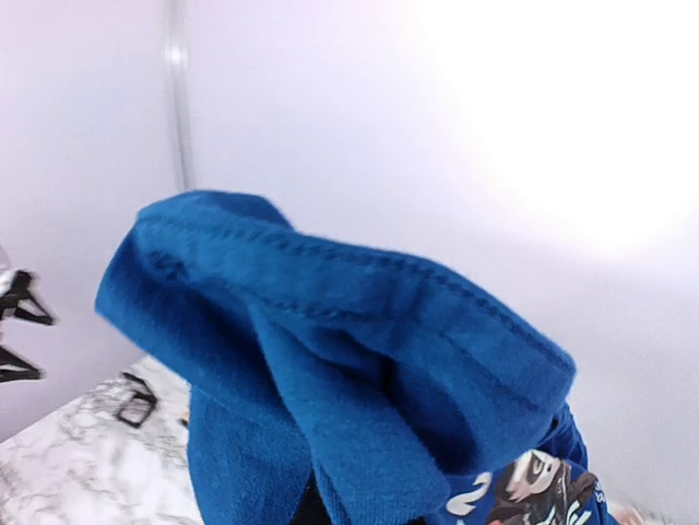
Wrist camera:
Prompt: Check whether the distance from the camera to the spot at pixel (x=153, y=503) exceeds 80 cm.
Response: No

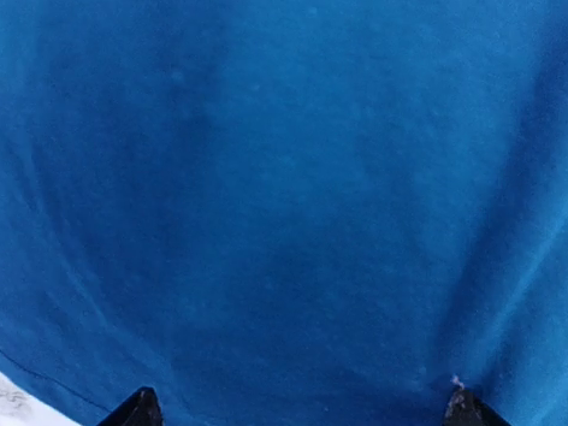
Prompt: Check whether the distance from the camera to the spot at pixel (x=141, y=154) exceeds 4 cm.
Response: Yes

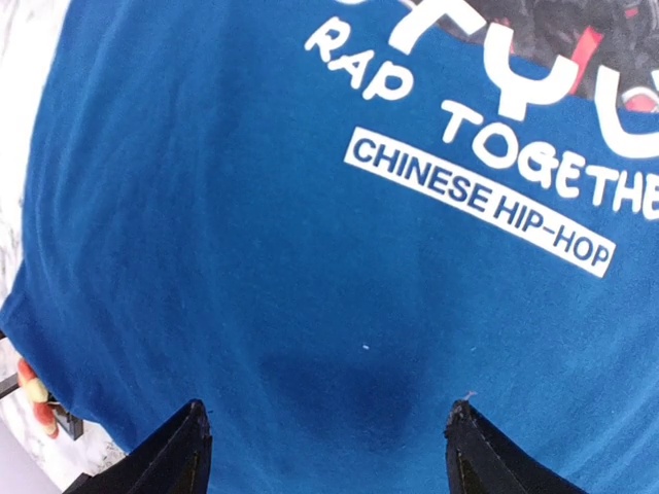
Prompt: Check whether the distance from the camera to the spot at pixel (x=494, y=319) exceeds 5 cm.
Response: Yes

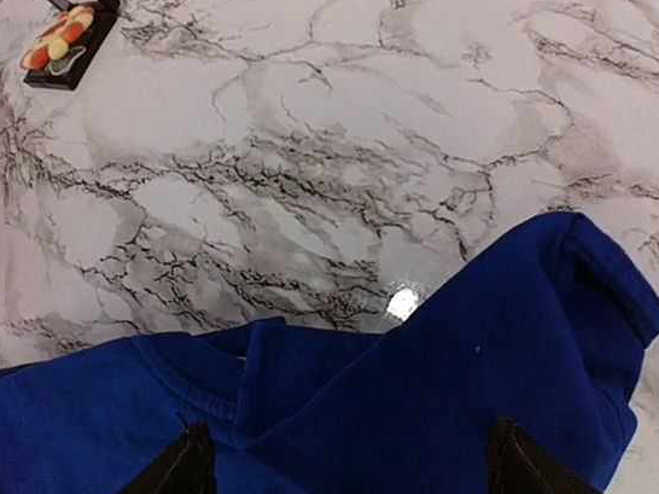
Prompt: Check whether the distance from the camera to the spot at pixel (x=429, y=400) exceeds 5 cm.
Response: Yes

